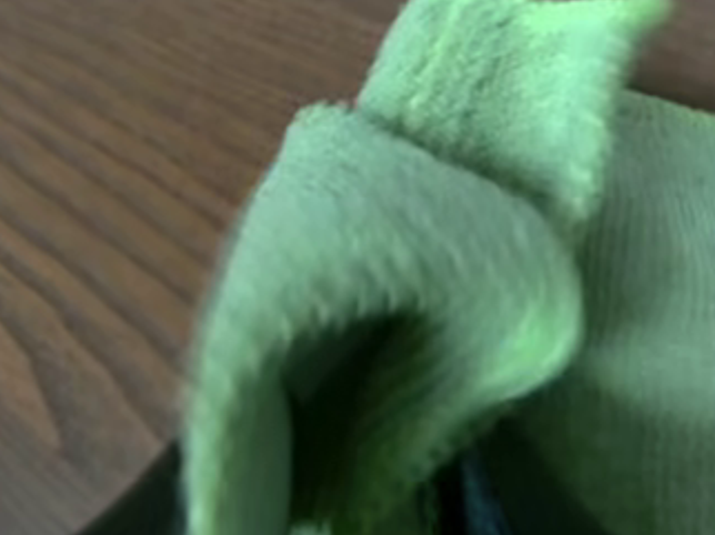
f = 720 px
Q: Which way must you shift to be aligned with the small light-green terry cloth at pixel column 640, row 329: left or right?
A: right
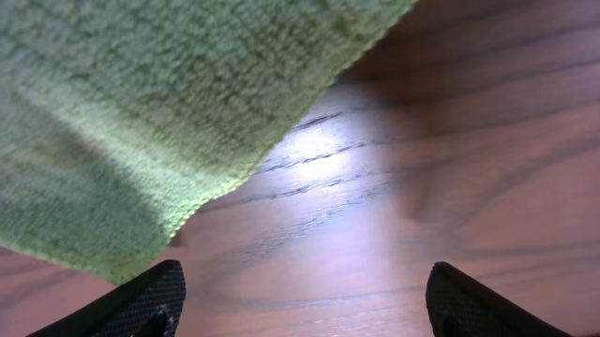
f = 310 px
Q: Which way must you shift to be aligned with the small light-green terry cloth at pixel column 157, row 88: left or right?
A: left
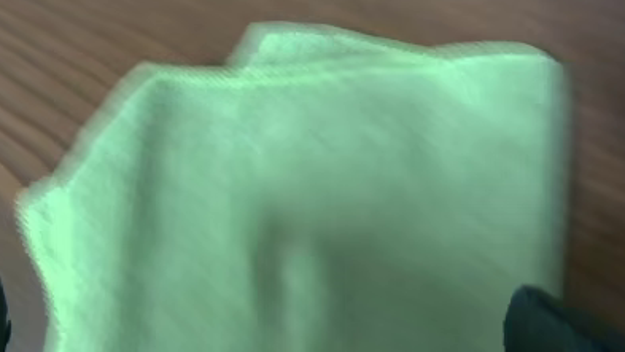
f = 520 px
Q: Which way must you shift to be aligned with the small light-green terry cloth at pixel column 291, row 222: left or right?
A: right
